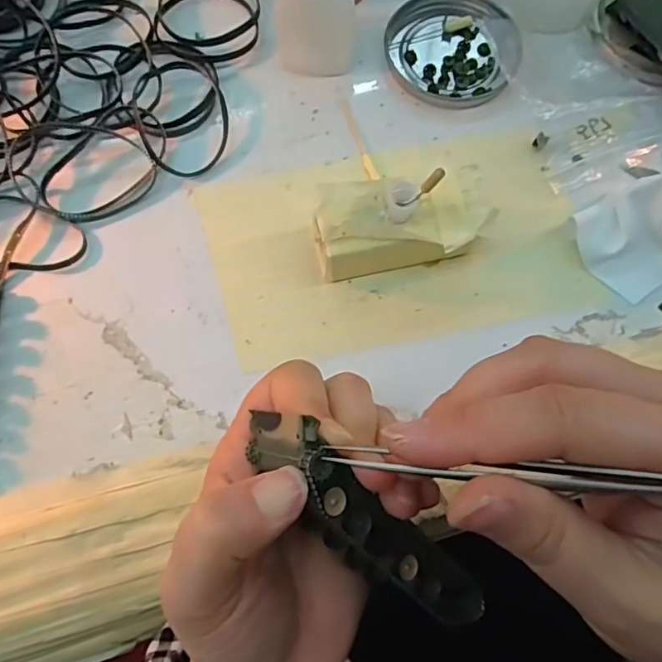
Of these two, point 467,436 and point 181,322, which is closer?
point 467,436

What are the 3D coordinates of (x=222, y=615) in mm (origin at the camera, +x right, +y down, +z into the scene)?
(-31, 82, 162)

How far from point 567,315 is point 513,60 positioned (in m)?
0.157

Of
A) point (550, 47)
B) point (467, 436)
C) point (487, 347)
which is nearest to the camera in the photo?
point (467, 436)

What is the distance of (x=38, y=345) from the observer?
0.921 feet

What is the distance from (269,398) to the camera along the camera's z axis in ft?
0.632

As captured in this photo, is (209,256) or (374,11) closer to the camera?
(209,256)

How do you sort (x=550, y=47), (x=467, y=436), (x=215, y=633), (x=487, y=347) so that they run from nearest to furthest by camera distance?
(x=467, y=436)
(x=215, y=633)
(x=487, y=347)
(x=550, y=47)

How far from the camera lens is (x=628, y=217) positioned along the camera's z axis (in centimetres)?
28.0

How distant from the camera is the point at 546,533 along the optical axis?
0.132 meters

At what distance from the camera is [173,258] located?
293 millimetres

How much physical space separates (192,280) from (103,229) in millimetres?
56

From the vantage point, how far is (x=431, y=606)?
0.183 metres

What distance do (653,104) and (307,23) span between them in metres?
0.199

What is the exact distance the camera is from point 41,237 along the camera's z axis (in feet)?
0.965

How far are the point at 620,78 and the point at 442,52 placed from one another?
103 mm

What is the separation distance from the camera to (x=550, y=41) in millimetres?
326

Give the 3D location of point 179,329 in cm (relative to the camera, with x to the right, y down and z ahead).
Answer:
(-7.6, -0.1, 28.2)

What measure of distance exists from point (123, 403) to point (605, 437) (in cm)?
21.9

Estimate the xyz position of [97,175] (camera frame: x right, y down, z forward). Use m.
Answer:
(-0.129, -0.086, 0.310)

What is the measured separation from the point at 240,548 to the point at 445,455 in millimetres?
61

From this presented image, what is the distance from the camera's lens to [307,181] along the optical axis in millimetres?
306

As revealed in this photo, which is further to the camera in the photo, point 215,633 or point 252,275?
point 252,275
